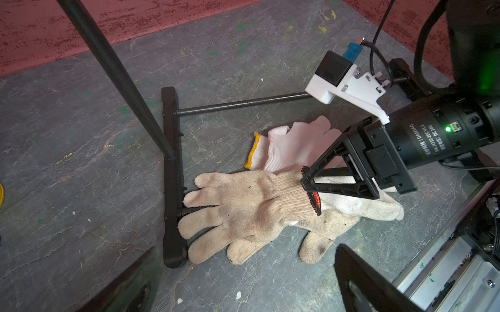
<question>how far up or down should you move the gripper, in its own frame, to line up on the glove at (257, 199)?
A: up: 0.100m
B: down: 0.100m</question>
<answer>B</answer>
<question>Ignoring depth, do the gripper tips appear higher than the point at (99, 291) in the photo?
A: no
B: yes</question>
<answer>B</answer>
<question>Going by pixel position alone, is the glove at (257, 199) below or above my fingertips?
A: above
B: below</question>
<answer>A</answer>
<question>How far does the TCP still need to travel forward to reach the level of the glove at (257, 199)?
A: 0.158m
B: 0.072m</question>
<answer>A</answer>
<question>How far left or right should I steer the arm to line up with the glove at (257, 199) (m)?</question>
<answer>right: 0.016m</answer>
